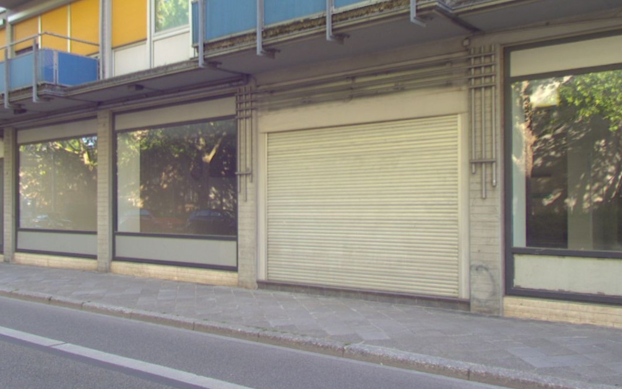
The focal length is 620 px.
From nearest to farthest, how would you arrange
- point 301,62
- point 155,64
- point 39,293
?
point 301,62 < point 39,293 < point 155,64

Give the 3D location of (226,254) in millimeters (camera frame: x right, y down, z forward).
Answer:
(-1514, 1033, 10885)

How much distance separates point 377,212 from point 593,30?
11.4ft

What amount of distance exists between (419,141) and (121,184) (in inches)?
269

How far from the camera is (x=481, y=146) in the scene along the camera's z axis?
8341 mm

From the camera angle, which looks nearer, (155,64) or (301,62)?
(301,62)

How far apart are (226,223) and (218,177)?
163 cm

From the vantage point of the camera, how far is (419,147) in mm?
8904

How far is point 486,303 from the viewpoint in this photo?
8.26 metres

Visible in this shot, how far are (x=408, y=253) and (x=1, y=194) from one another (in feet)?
37.2

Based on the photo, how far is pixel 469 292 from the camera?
27.8ft

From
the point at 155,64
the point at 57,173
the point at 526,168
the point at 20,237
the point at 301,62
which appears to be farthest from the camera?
the point at 57,173

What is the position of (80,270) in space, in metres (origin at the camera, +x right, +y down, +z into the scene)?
(-5.10, 1.65, 13.15)

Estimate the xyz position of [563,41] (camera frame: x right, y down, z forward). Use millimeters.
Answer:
(2999, -1793, 7923)

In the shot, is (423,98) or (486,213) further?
(423,98)

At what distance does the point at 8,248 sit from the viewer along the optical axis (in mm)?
14834

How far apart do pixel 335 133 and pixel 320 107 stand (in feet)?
1.58

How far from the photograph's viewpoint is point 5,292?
1074 cm

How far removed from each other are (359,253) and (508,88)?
120 inches

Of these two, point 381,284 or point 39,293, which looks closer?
point 381,284

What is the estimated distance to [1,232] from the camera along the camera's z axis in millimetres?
15372

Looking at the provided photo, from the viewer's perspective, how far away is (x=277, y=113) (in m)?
10.3

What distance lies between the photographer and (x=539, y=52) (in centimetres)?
806
